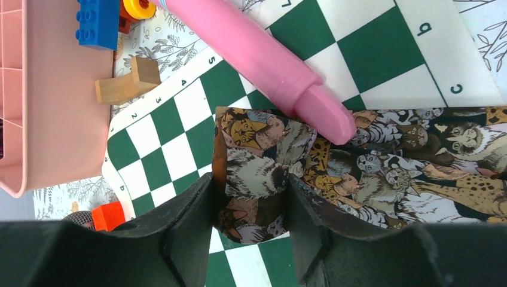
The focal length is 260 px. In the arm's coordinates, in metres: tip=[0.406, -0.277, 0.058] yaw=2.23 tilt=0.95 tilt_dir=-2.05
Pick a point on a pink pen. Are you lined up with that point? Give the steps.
Pink pen: at (284, 79)
Where the gripper would land if it went straight down: (282, 169)
Gap right in the image ≈ 0.015 m
Gap up in the image ≈ 0.058 m
Image right, in the arm's axes = (cos(yaw), sin(yaw)) = (cos(2.23), sin(2.23)) = (-0.612, 0.790)
Image up, in the arm's axes = (-sin(yaw), cos(yaw)) = (-0.790, -0.612)
Move = gap right × image right + gap up × image up = 0.015 × (-0.612, 0.790) + 0.058 × (-0.790, -0.612) = (-0.055, -0.024) m
Target = tip + move = (0.406, -0.277) + (-0.055, -0.024) = (0.351, -0.301) m
Length of the move = √((-0.055)² + (-0.024)²) = 0.060 m
Lined up (within 0.02 m)? 0.060 ≥ 0.02, so no
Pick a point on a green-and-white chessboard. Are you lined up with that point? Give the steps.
Green-and-white chessboard: at (390, 49)
Where the gripper would land if it went straight down: (282, 169)
Gap right in the image ≈ 0.069 m
Gap up in the image ≈ 0.076 m
Image right, in the arm's axes = (cos(yaw), sin(yaw)) = (cos(2.23), sin(2.23)) = (-0.612, 0.790)
Image up, in the arm's axes = (-sin(yaw), cos(yaw)) = (-0.790, -0.612)
Move = gap right × image right + gap up × image up = 0.069 × (-0.612, 0.790) + 0.076 × (-0.790, -0.612) = (-0.102, 0.008) m
Target = tip + move = (0.406, -0.277) + (-0.102, 0.008) = (0.304, -0.269) m
Length of the move = √((-0.102)² + 0.008²) = 0.102 m
Lined up (within 0.02 m)? 0.102 ≥ 0.02, so no
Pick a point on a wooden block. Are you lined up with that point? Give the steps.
Wooden block: at (116, 89)
Where the gripper would land if it went straight down: (282, 169)
Gap right in the image ≈ -0.189 m
Gap up in the image ≈ 0.073 m
Image right, in the arm's axes = (cos(yaw), sin(yaw)) = (cos(2.23), sin(2.23)) = (-0.612, 0.790)
Image up, in the arm's axes = (-sin(yaw), cos(yaw)) = (-0.790, -0.612)
Move = gap right × image right + gap up × image up = -0.189 × (-0.612, 0.790) + 0.073 × (-0.790, -0.612) = (0.058, -0.194) m
Target = tip + move = (0.406, -0.277) + (0.058, -0.194) = (0.464, -0.471) m
Length of the move = √(0.058² + (-0.194)²) = 0.202 m
Lined up (within 0.02 m)? 0.202 ≥ 0.02, so no
